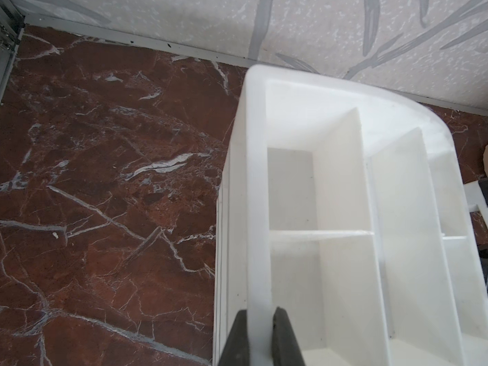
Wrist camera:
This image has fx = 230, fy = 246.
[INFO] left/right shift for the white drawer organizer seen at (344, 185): 4.7 centimeters right
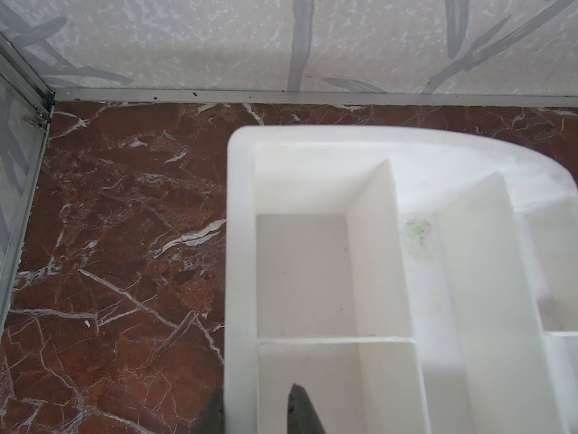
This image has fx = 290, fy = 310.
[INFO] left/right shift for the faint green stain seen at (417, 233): 8.9 centimeters right
